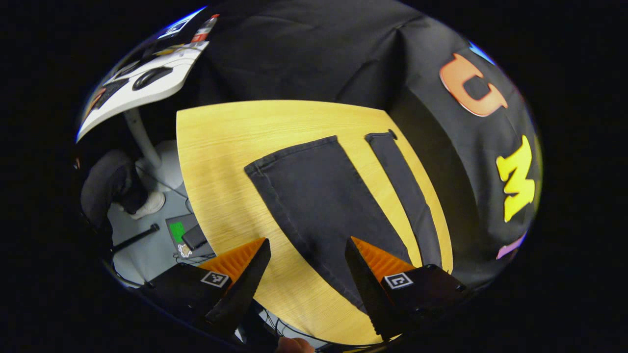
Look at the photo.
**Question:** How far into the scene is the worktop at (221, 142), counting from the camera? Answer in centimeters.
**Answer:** Around 19.0 centimeters

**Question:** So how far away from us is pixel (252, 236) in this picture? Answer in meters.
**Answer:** Around 0.164 meters

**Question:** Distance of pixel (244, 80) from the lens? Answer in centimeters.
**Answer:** Around 48.3 centimeters

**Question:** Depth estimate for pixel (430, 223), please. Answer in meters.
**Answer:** Around 0.374 meters

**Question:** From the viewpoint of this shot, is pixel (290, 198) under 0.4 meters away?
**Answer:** Yes

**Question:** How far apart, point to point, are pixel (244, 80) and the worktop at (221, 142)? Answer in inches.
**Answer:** Around 20.6 inches

